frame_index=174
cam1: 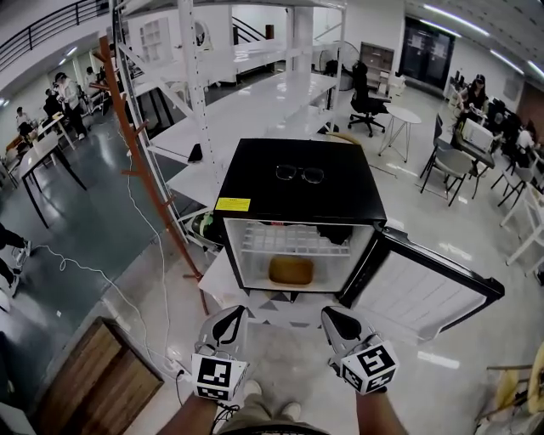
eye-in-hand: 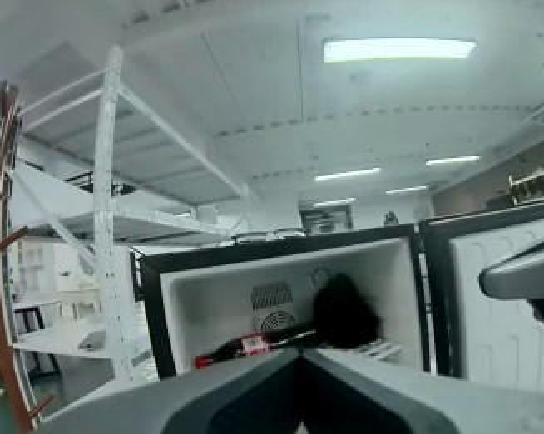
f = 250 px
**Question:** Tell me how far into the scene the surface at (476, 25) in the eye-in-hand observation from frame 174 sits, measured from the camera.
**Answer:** Approximately 1.45 metres.

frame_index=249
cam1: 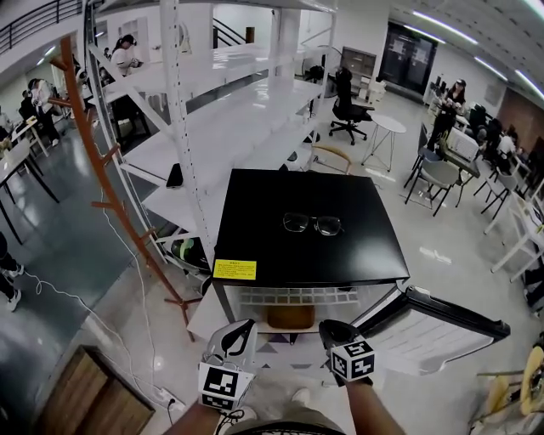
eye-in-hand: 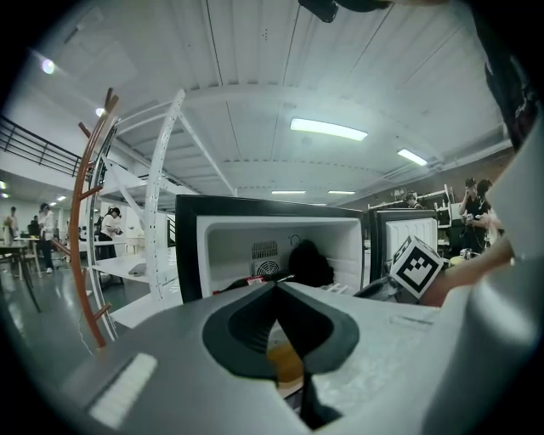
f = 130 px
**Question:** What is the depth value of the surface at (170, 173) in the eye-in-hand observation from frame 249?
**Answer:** Estimated at 1.19 metres.

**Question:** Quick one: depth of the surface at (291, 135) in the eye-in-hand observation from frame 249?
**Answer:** Depth: 2.13 metres.

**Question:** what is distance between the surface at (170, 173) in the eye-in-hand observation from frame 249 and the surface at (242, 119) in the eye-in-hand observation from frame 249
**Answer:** My estimate is 1.35 metres.

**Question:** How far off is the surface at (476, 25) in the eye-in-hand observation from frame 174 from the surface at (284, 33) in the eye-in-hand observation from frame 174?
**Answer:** I get 1.69 metres.

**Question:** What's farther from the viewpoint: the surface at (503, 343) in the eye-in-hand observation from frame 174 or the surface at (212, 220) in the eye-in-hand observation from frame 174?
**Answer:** The more distant is the surface at (212, 220) in the eye-in-hand observation from frame 174.

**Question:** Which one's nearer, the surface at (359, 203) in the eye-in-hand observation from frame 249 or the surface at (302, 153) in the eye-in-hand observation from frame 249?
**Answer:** It looks like the surface at (302, 153) in the eye-in-hand observation from frame 249 is nearer.

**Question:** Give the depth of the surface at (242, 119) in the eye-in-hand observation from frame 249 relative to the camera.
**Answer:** Approximately 1.70 metres.

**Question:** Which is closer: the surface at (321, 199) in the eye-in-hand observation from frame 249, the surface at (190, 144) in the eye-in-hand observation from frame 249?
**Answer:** I'd say the surface at (190, 144) in the eye-in-hand observation from frame 249.

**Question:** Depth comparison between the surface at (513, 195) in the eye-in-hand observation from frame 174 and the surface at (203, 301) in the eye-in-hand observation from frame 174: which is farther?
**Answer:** The surface at (513, 195) in the eye-in-hand observation from frame 174 is further.

